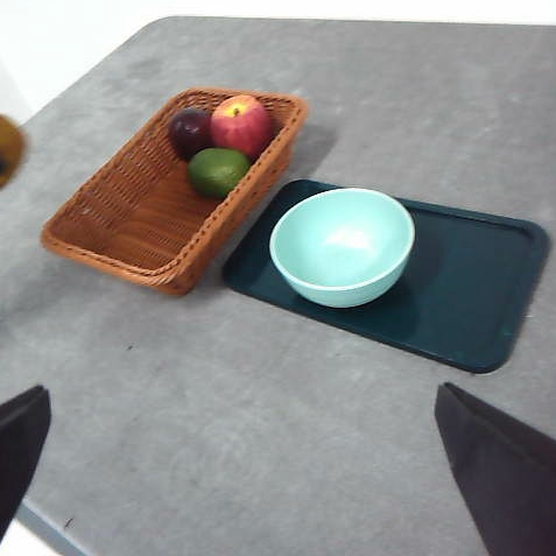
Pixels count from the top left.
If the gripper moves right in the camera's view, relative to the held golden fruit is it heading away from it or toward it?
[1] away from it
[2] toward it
1
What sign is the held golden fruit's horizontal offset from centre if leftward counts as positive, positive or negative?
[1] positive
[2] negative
1
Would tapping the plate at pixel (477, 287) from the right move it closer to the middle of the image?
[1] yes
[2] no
1
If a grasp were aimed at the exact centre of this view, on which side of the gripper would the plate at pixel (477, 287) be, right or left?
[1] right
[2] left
1
